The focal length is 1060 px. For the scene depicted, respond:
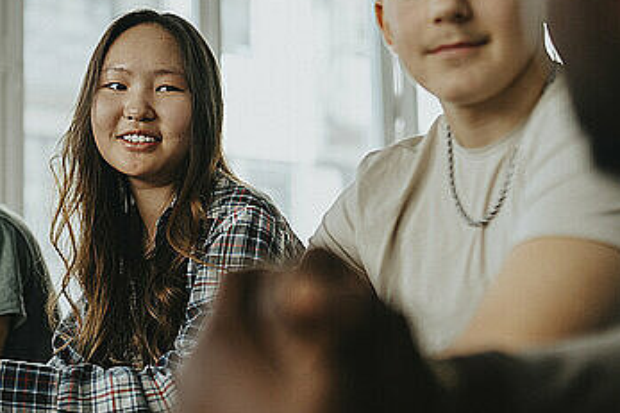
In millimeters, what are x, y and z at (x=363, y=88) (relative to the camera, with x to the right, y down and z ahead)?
(190, -419, 3818)

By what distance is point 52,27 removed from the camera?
321 cm

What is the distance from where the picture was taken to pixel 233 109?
11.3 feet

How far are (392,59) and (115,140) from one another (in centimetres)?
251

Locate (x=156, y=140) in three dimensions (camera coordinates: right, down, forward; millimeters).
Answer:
(-216, -93, 1485)

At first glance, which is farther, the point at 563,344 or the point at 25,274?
the point at 25,274

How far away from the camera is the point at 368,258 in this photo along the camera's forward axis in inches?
41.6

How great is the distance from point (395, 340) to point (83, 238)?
1.25 m

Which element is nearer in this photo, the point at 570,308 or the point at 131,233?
the point at 570,308

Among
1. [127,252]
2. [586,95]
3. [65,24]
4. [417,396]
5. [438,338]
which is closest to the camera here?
[586,95]

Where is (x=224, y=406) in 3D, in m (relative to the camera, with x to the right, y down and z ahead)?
(-0.02, 0.05, 0.25)

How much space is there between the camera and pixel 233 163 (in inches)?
135

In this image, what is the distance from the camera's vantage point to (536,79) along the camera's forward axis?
0.99m

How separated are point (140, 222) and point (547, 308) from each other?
964 millimetres

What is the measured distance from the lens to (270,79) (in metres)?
3.53

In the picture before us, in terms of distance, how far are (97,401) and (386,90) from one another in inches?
116

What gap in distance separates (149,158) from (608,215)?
2.95 ft

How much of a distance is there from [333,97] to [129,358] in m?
2.44

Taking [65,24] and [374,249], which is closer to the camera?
[374,249]

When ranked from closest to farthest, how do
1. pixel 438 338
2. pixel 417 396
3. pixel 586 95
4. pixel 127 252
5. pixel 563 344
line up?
pixel 586 95 → pixel 417 396 → pixel 563 344 → pixel 438 338 → pixel 127 252

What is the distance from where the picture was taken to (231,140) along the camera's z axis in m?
3.43

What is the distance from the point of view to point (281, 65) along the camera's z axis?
355cm

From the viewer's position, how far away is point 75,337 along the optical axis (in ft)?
4.63
